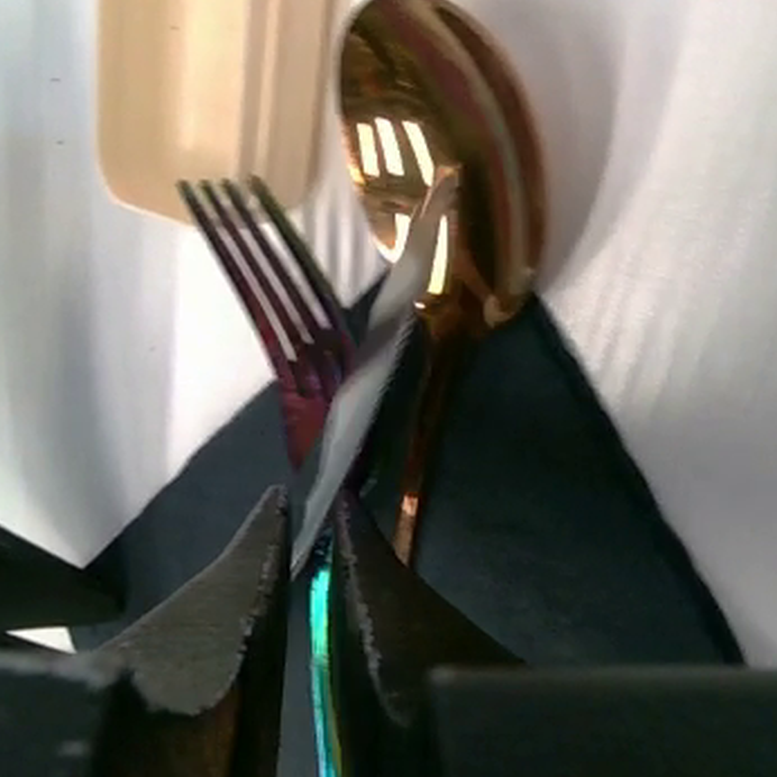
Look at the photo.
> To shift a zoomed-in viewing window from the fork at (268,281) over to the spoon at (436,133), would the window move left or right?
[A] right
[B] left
A
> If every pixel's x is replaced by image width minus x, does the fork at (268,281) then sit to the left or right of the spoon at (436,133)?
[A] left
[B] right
B
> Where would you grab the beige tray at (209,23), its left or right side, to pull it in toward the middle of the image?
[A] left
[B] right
B
